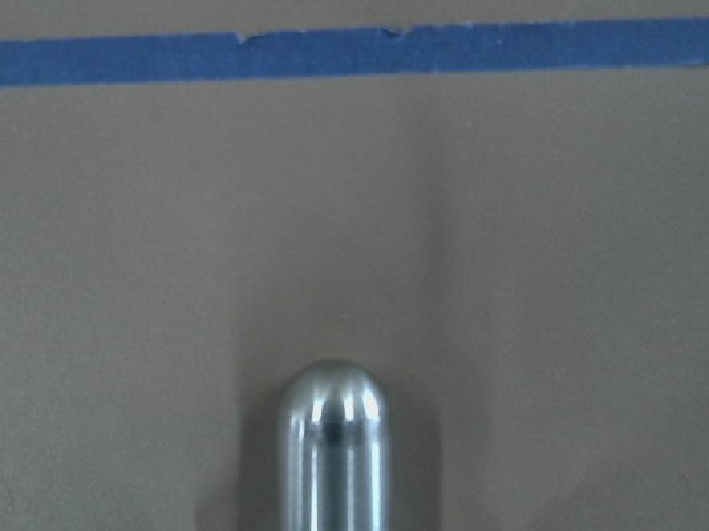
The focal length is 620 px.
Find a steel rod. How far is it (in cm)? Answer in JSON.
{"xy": [333, 461], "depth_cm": 13.0}
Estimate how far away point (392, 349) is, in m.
0.142
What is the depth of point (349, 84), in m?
0.132
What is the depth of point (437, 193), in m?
0.136
